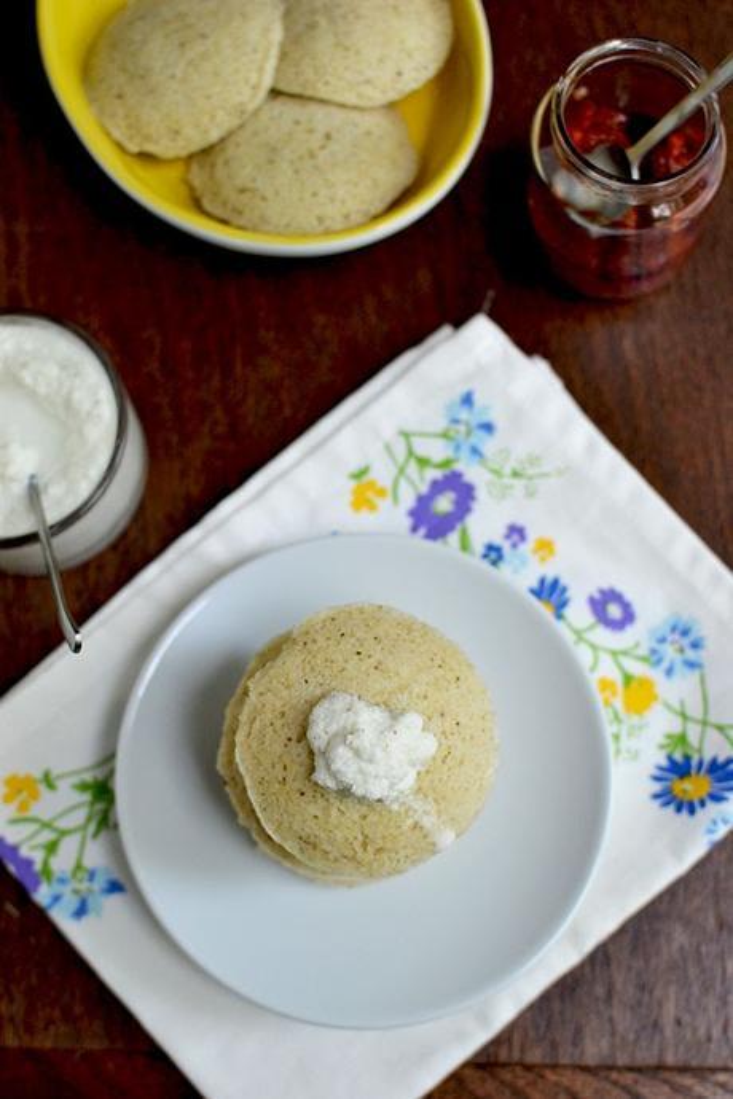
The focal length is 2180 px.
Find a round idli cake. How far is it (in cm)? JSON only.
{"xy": [391, 719], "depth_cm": 65.2}
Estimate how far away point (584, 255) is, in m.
0.73
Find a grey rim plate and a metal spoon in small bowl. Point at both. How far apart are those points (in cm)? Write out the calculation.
Grey rim plate: at (403, 913), depth ≈ 70.2 cm
Metal spoon in small bowl: at (53, 567), depth ≈ 68.5 cm
Difference across the image ≈ 15.7 cm
Depth difference = 70.2 - 68.5 = 1.7 cm
Distance = √(difference across the image² + depth difference²) = √(15.7² + 1.7²) = 15.8 cm
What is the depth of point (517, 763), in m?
0.71
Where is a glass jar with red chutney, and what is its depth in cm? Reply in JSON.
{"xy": [612, 204], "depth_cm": 70.4}
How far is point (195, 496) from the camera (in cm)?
74.1
